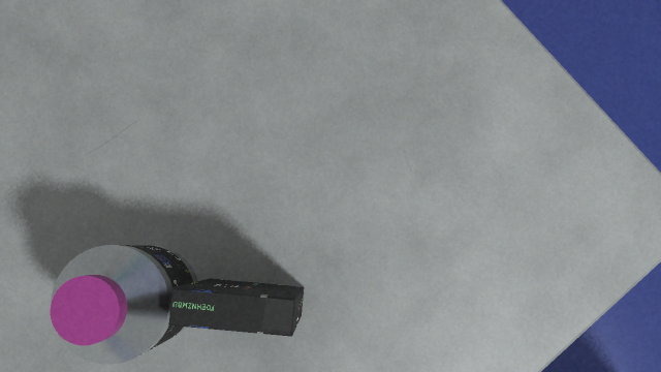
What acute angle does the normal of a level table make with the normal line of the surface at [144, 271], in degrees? Approx. 57°.
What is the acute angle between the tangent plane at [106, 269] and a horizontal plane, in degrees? Approx. 58°.
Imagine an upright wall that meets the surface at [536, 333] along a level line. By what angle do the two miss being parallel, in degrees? Approx. 90°.
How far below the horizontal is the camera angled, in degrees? Approx. 85°.
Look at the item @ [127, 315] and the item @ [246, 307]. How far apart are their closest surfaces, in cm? Approx. 0.5cm.
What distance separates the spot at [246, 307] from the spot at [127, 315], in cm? Approx. 5.4cm.
